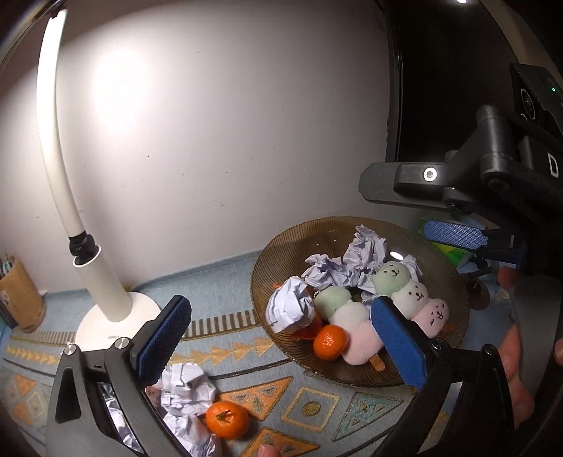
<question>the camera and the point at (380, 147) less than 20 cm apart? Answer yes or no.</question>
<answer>No.</answer>
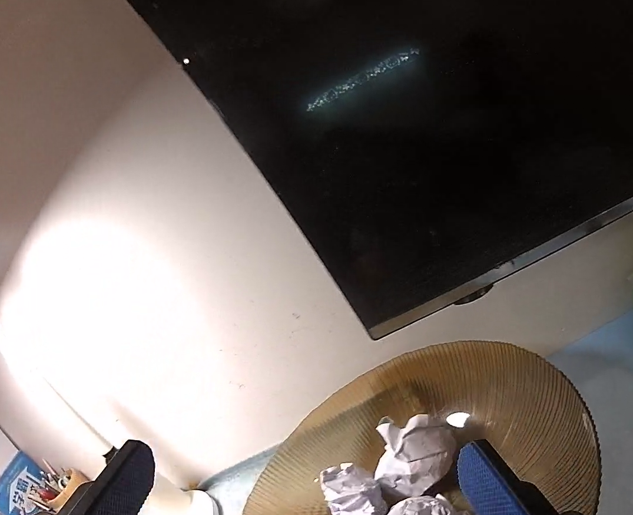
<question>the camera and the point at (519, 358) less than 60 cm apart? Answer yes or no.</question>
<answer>Yes.</answer>
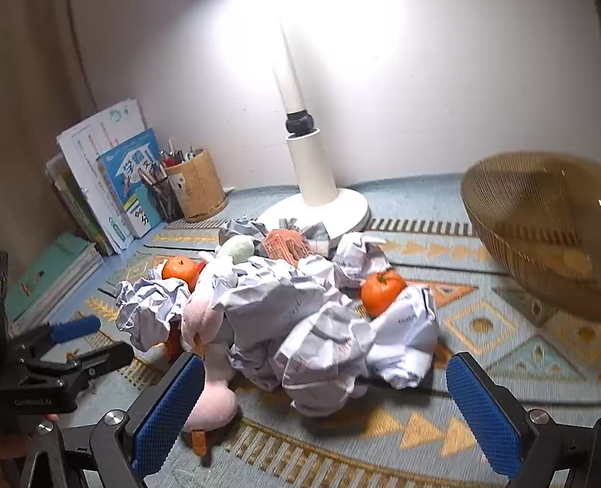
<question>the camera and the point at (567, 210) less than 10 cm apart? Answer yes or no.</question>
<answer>No.</answer>
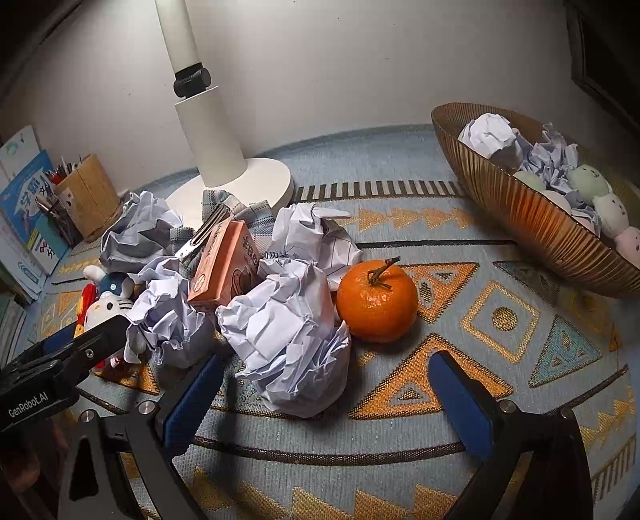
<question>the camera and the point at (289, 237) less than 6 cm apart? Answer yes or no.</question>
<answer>No.</answer>
